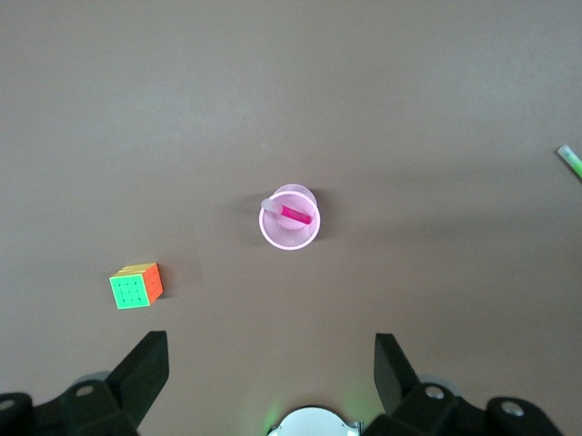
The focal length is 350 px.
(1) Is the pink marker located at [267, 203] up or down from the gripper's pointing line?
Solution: Up.
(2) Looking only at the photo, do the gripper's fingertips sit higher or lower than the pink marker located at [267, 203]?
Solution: Lower.
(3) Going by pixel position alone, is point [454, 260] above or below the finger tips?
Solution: Above.
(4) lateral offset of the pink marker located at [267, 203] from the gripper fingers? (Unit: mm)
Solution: Left 27 mm.
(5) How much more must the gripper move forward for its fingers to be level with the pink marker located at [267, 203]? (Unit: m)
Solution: 0.347 m.
